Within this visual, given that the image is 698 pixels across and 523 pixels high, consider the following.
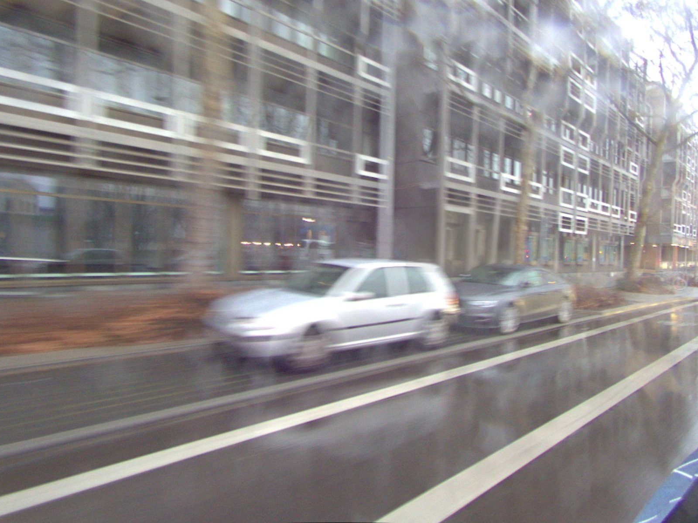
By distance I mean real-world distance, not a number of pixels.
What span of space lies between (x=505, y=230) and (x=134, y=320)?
2112 cm

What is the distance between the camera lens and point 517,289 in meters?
9.50

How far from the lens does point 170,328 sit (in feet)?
22.2

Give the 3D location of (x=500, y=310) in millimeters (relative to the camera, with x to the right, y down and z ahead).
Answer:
(3034, 943, 8735)

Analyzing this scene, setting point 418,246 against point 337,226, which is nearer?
point 418,246

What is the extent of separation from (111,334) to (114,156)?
829 centimetres

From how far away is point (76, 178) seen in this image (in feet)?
39.7

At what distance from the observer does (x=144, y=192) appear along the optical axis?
14.0 m

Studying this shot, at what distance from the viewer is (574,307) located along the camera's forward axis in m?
13.1

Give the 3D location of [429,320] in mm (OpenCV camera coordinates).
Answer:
(1315, 932, 7111)

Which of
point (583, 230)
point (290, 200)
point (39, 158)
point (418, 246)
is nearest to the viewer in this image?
point (39, 158)

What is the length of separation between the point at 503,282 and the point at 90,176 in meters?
11.6

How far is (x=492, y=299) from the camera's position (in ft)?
28.7

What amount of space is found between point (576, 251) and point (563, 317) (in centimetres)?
2412

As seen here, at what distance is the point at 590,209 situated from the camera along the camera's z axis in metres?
30.2

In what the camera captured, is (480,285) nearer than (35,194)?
Yes

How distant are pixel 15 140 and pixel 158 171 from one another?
3644mm

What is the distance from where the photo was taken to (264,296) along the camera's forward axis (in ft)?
20.3

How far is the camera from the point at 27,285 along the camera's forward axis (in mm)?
11118

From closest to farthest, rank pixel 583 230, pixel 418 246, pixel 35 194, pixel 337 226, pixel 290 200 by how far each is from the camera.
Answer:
pixel 35 194 → pixel 290 200 → pixel 418 246 → pixel 337 226 → pixel 583 230

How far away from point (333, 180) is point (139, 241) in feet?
45.5

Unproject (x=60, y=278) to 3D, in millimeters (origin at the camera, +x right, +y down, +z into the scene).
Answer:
(-8086, 464, 11973)

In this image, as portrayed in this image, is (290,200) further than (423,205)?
No
